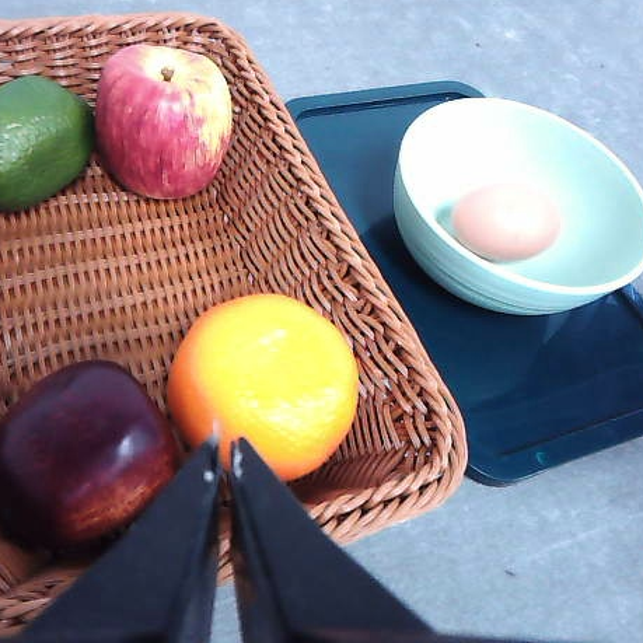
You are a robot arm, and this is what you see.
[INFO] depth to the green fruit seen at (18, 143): 0.30 m
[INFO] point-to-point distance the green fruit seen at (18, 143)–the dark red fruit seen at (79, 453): 0.16 m
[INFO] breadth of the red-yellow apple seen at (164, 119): 0.07 m
